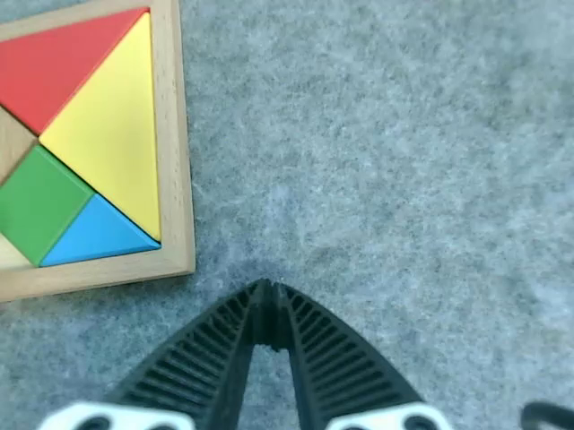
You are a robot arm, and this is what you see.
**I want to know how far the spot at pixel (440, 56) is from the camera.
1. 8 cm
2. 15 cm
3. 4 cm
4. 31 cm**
2.

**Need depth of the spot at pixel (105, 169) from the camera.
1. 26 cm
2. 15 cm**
2.

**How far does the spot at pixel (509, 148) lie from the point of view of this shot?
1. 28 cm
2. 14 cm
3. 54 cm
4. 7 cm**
2.

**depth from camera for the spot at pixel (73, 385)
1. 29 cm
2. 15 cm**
2.

